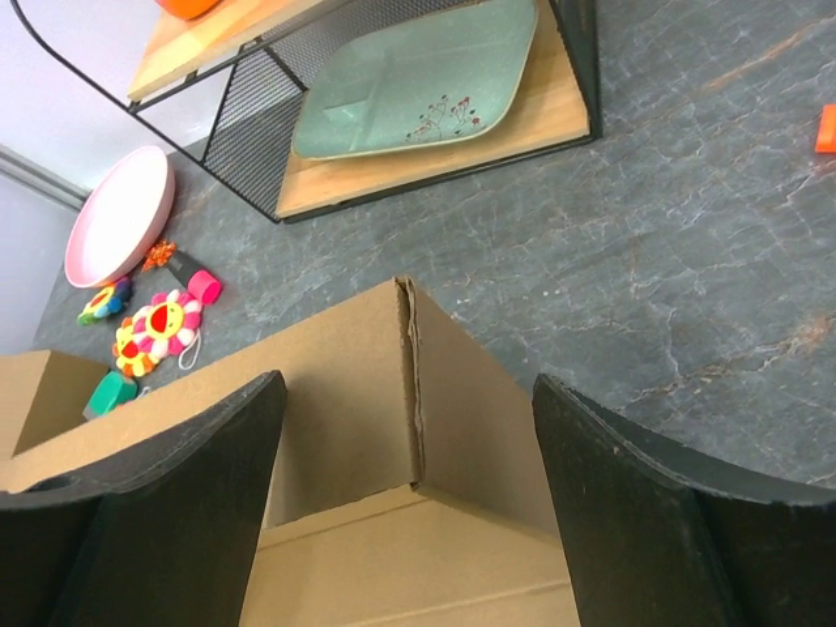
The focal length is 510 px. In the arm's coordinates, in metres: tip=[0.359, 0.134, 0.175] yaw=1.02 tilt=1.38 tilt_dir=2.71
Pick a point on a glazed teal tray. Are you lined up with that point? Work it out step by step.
Glazed teal tray: at (434, 79)
Spot straight below the gripper: (409, 386)
Offset right in the image: about -0.052 m (as if seen from straight overhead; perspective puts the point's pixel right of the landing spot)
Offset up in the image: about 0.311 m
Image right, in the arm's axes = (cos(yaw), sin(yaw)) = (cos(1.02), sin(1.02)) = (0.523, 0.852)
Image up, in the arm's axes = (-sin(yaw), cos(yaw)) = (-0.852, 0.523)
Move = offset right * image right + offset up * image up = -0.052 * (0.523, 0.852) + 0.311 * (-0.852, 0.523) = (-0.292, 0.118) m
New position = tip + move = (0.359, 0.134) + (-0.292, 0.118) = (0.067, 0.252) m
Distance to move = sqrt((-0.292)^2 + 0.118^2) = 0.315 m
Lined up (within 0.02 m)? 0.315 >= 0.02, so no
